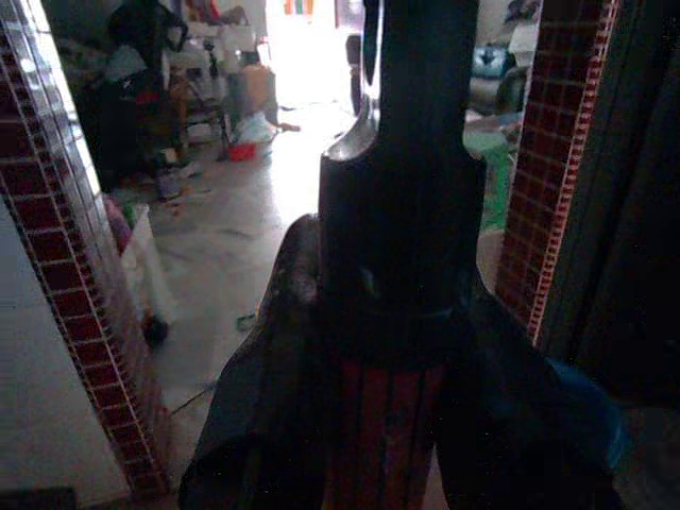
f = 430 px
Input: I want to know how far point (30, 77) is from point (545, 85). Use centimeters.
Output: about 85.8 centimeters
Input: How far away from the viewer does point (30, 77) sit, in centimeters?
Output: about 54.4 centimeters
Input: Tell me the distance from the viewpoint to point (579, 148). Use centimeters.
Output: about 80.3 centimeters
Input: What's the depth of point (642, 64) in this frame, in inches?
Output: about 28.7 inches
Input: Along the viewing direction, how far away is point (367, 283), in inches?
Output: about 2.4 inches
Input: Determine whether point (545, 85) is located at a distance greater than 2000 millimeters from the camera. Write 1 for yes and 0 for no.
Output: 0
